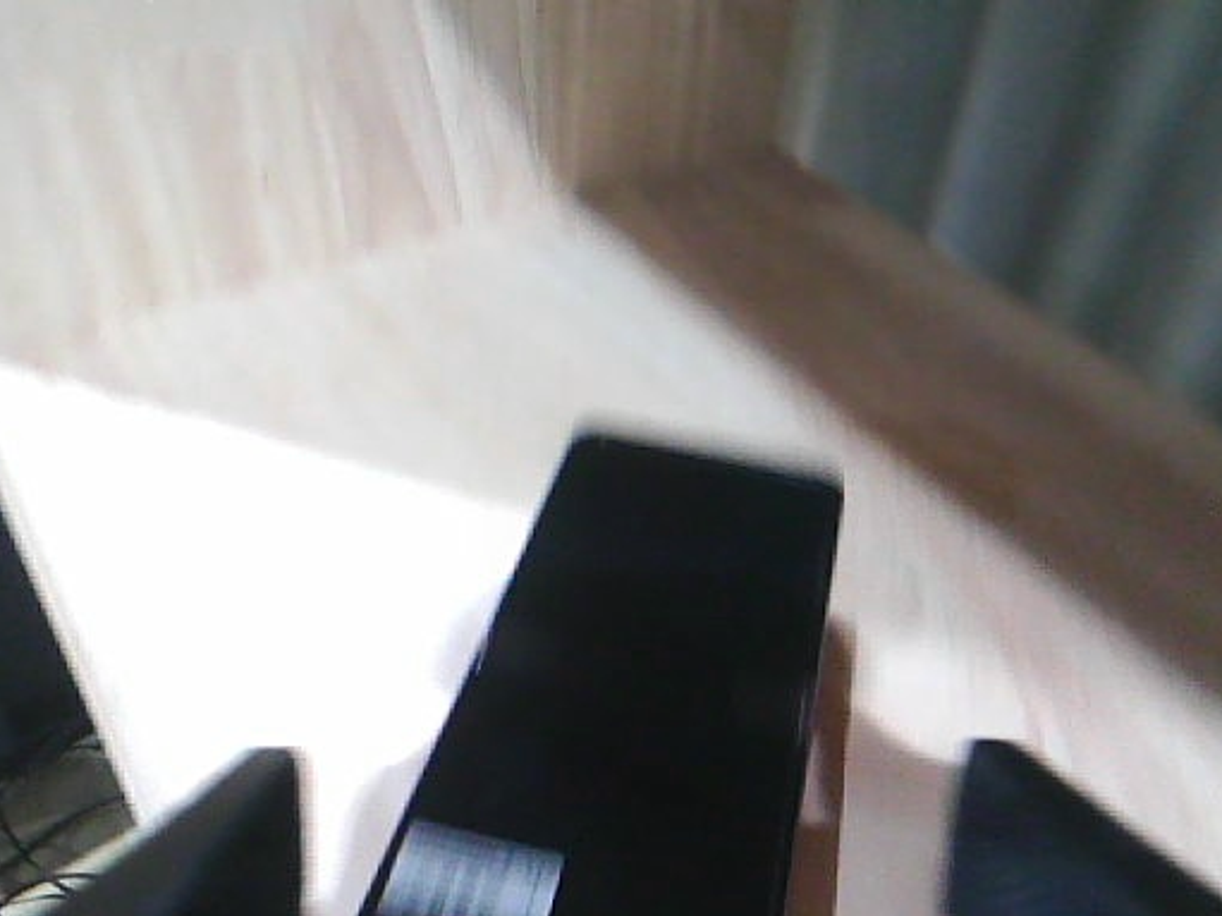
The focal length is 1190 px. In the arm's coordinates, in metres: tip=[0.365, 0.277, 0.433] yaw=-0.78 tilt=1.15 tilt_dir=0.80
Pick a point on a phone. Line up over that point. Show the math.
Phone: at (620, 728)
Going straight down, the gripper lands: below the picture
Gap right in the picture ≈ -0.001 m
Gap up in the picture ≈ 0.086 m
Picture right, in the arm's axes = (cos(yaw), sin(yaw)) = (cos(-0.78), sin(-0.78)) = (0.711, -0.703)
Picture up, in the arm's axes = (-sin(yaw), cos(yaw)) = (0.703, 0.711)
Move = gap right · picture right + gap up · picture up = -0.001 · (0.711, -0.703) + 0.086 · (0.703, 0.711) = (0.060, 0.062) m
New position = tip + move = (0.365, 0.277) + (0.060, 0.062) = (0.425, 0.339) m
Length of the move = √(0.060² + 0.062²) = 0.086 m
Lined up before moving (within 0.02 m)? 0.086 ≥ 0.02, so no
